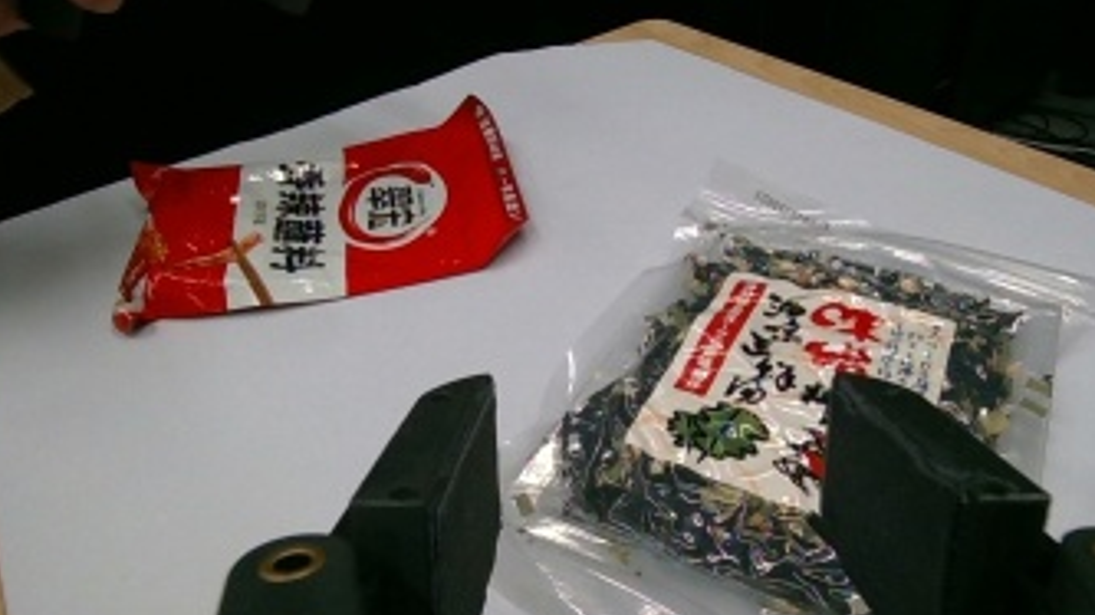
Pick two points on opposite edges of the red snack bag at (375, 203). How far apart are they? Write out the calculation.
Actual span: about 20.3 cm
Edge pixels: (133, 253), (513, 175)
Span in pixels = sqrt((513 - 133)^2 + (253 - 175)^2) = 388 px
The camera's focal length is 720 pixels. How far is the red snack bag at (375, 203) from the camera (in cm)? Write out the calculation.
Distance from the camera = focal length * actual span / span in pixels = 720 * 20.3 / 388 = 37.7 cm
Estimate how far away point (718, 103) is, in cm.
49.0
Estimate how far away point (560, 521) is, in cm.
24.9
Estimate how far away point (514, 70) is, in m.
0.555
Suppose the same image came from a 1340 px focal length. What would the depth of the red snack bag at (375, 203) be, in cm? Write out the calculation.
Distance from the camera = focal length * actual span / span in pixels = 1340 * 20.3 / 388 = 70.1 cm
